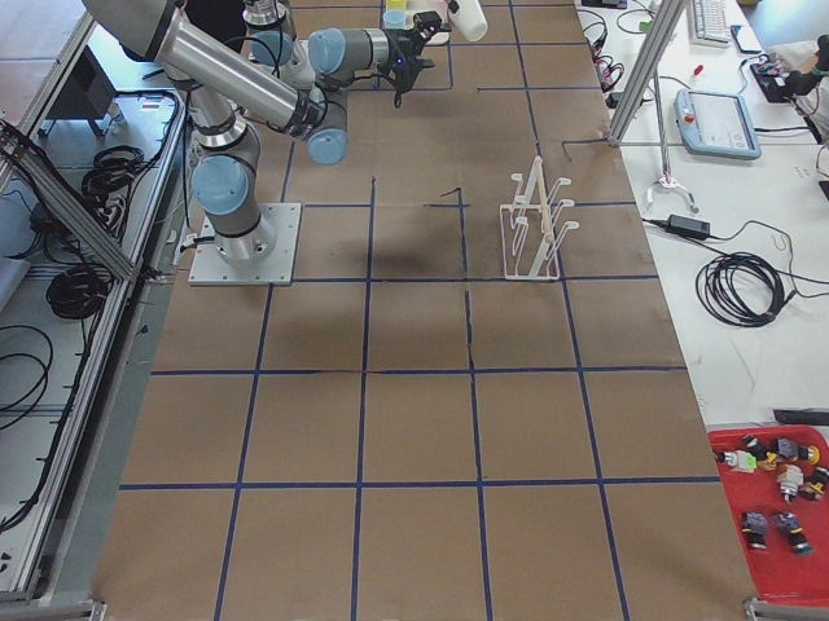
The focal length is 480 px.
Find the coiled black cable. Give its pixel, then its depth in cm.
(738, 289), 121.6 cm
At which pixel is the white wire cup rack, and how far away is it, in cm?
(538, 249), 107.3 cm
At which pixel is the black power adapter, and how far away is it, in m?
(675, 221), 1.333 m
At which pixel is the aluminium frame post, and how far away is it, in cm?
(662, 22), 110.4 cm
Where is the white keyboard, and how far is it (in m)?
(709, 23), 1.762 m
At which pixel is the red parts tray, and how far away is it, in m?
(784, 544), 0.940 m
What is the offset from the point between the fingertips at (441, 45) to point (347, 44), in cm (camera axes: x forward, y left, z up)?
-17.8, 18.8, -9.4
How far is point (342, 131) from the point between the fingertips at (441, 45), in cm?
36.0
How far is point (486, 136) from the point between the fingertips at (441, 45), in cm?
37.5
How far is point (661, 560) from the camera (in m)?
0.869
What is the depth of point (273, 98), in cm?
85.5
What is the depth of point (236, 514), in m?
0.917
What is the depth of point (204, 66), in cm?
78.8
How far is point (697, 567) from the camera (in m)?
0.865
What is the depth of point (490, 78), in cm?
155.9
